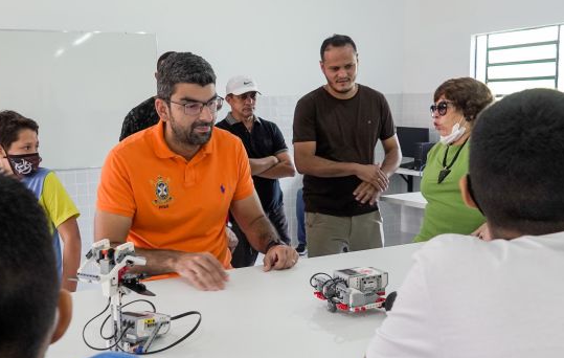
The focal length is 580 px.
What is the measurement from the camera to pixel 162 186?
222 centimetres

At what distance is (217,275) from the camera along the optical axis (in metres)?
1.93

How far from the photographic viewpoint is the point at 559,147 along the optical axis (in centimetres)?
104

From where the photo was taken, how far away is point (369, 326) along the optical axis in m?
1.65

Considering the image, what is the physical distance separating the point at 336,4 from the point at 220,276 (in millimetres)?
4714

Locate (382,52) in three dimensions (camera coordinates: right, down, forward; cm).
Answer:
(110, -137, 640)

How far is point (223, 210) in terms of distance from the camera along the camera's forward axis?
2356mm

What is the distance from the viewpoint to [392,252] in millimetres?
2379

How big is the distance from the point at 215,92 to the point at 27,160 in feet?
2.93

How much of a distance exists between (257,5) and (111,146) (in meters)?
1.94

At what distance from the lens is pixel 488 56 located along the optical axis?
229 inches

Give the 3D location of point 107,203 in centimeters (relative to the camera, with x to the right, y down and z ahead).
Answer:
(-64, 9, 214)

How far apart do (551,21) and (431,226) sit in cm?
326

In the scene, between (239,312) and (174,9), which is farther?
(174,9)

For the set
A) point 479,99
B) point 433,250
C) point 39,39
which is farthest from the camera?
point 39,39

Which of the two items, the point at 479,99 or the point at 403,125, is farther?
the point at 403,125

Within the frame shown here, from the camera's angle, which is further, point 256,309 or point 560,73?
point 560,73

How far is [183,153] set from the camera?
92.0 inches

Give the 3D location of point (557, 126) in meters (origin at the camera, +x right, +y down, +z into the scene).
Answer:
(0.50, -0.09, 1.05)

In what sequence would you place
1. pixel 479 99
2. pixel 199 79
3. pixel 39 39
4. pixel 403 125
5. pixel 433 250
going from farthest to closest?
1. pixel 403 125
2. pixel 39 39
3. pixel 479 99
4. pixel 199 79
5. pixel 433 250

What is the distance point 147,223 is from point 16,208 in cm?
154

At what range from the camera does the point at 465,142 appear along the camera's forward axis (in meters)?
2.60

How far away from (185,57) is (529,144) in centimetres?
158
